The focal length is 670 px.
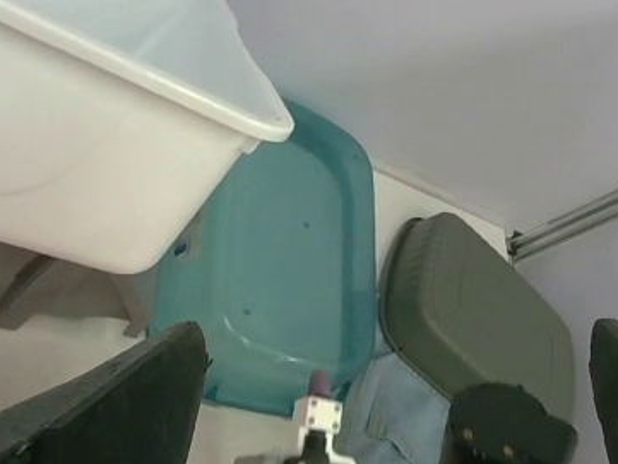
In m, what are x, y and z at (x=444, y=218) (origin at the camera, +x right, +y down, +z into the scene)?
(0.187, -0.019, 0.907)

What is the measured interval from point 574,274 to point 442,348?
386 millimetres

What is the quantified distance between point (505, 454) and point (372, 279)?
0.450 metres

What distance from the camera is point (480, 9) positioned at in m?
0.705

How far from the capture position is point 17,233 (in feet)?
1.322

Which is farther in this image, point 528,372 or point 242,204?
point 528,372

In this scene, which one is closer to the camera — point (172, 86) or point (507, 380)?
point (172, 86)

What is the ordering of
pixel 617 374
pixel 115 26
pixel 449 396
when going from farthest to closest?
1. pixel 449 396
2. pixel 115 26
3. pixel 617 374

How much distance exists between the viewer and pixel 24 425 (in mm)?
94

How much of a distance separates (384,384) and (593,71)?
45.7 centimetres

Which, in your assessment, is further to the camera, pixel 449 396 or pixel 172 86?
pixel 449 396

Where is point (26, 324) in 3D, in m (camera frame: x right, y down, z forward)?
(-0.233, 0.078, 0.591)

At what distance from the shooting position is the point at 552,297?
107.7cm

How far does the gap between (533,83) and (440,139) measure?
0.498ft

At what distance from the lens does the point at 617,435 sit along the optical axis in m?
0.122

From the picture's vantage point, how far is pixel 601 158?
37.03 inches

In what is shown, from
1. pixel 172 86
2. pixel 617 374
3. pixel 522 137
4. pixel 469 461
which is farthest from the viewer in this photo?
pixel 522 137

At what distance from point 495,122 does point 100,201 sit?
0.611 m

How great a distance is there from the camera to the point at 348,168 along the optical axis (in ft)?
2.673

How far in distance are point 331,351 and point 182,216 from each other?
0.992 feet

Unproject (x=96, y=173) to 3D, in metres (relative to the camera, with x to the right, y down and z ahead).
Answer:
(-0.116, -0.032, 0.390)

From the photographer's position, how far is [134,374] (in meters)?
0.114

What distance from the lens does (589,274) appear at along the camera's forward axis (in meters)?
1.032
